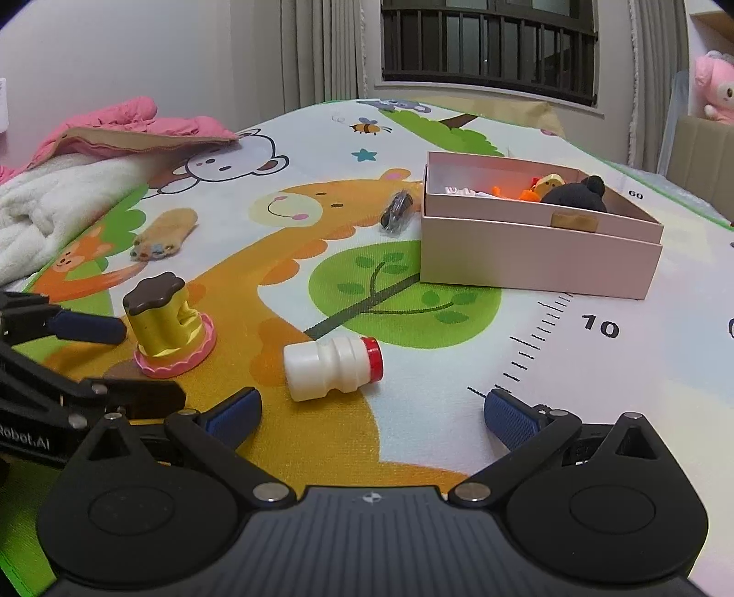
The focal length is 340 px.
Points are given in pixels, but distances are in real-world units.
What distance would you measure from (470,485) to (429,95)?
220.3 centimetres

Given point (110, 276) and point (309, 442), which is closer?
point (309, 442)

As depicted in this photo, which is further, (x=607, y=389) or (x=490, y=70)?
(x=490, y=70)

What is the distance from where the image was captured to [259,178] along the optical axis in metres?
0.490

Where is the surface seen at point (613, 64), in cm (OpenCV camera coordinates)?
(149.0, -151.7, 129.1)

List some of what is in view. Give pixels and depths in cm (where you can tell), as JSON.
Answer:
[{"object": "pink jacket", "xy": [133, 123]}, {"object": "yellow pudding toy", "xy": [168, 321], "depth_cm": 15.7}, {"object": "small white bottle", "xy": [332, 367], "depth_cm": 14.5}, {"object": "black plush toy", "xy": [578, 195], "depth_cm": 23.8}, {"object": "pink box", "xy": [542, 256], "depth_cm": 21.8}, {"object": "tan sock", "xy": [165, 232], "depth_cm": 32.4}]

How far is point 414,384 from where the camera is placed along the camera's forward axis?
0.164 meters

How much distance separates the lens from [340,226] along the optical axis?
0.332m

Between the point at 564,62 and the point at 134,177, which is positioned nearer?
the point at 134,177

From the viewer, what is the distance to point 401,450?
13.2 centimetres

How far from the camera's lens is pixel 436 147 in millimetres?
603

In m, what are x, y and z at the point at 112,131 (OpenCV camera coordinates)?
(-0.445, -0.305, 0.396)

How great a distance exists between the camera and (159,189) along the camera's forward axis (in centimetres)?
44.0

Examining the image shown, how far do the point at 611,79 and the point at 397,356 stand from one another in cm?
237.8

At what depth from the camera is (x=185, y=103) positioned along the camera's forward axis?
3.345 feet

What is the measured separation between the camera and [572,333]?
0.189 metres

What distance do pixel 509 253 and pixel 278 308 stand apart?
0.162 metres

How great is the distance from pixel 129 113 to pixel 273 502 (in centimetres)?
86.6
